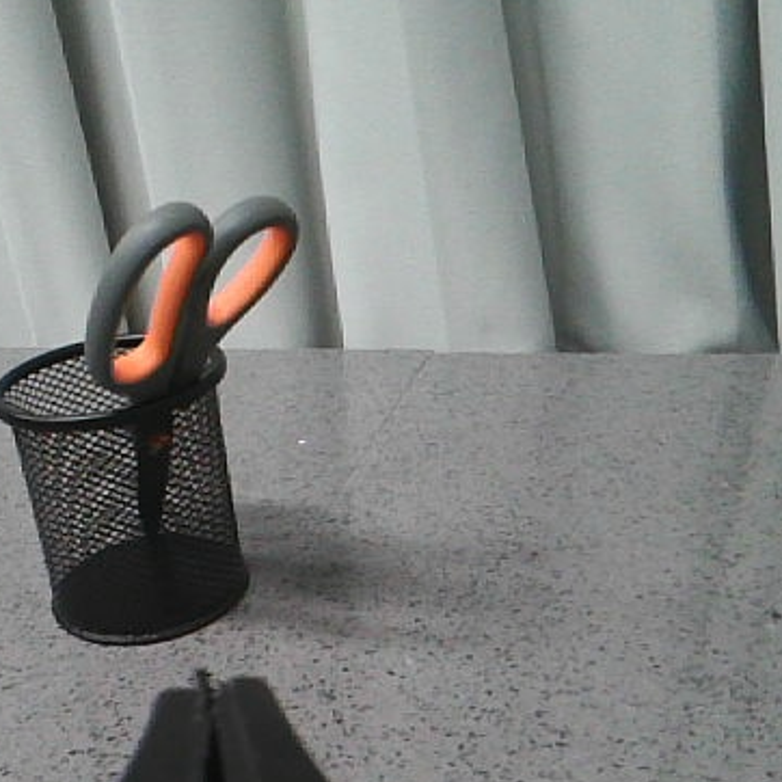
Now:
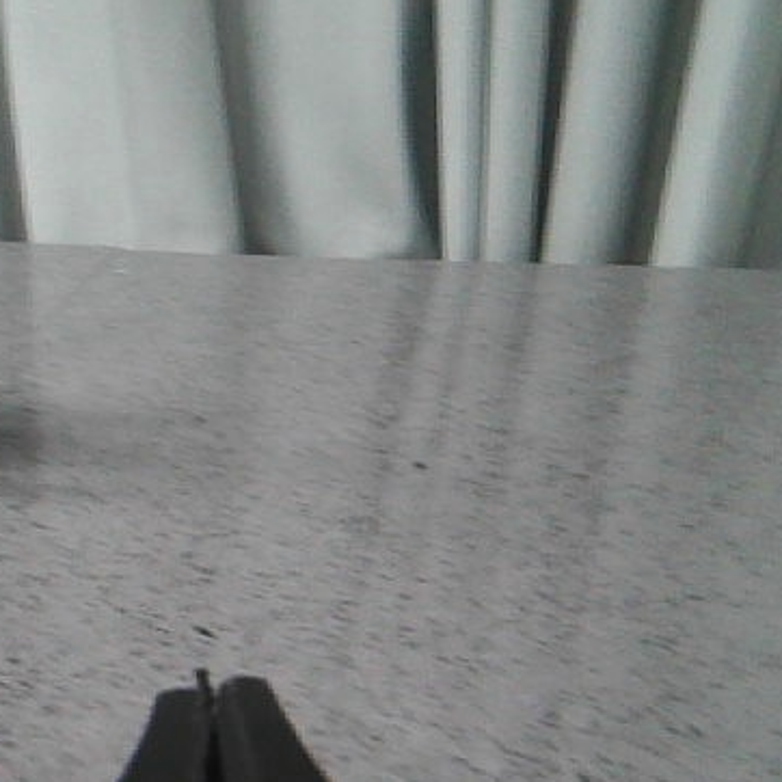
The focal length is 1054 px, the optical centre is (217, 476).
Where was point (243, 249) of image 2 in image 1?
[558, 346]
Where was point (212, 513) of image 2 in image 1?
[559, 665]
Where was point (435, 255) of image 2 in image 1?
[771, 346]
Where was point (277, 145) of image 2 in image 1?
[592, 241]
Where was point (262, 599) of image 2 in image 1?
[621, 769]
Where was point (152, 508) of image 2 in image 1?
[498, 657]
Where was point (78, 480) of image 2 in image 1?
[423, 623]
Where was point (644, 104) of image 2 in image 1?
out of view
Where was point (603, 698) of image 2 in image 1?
out of view
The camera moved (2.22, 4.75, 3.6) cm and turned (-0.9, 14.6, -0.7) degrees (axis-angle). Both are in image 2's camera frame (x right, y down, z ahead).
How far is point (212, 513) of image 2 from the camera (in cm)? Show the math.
Same point in image 1: (559, 665)
Lens distortion: small
Corrected for the turn = (559, 665) rotated by (0.9, -14.6, 0.7) degrees = (277, 642)
Disparity in y = 642 − 513 = 129 px
Pixels from centre = 642 − 476 = 166 px
Depth = (focal length × move down − pixels from centre × move ahead) ÷ disparity = (1054 × 4.75 − 166 × 3.6) ÷ 129 = (5006.5 − 597.6) ÷ 129 = 4408.9 ÷ 129 = 34.2 cm
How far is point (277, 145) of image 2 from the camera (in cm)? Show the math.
Same point in image 1: (592, 241)
Lens distortion: small
Corrected for the turn = (592, 241) rotated by (0.9, -14.6, 0.7) degrees = (312, 240)
Disparity in y = 240 − 145 = 95 px
Pixels from centre = 240 − 476 = -236 px
Depth = (focal length × move down − pixels from centre × move ahead) ÷ disparity = (1054 × 4.75 − (-236) × 3.6) ÷ 95 = (5006.5 − (-849.6)) ÷ 95 = 5856.1 ÷ 95 = 61.6 cm
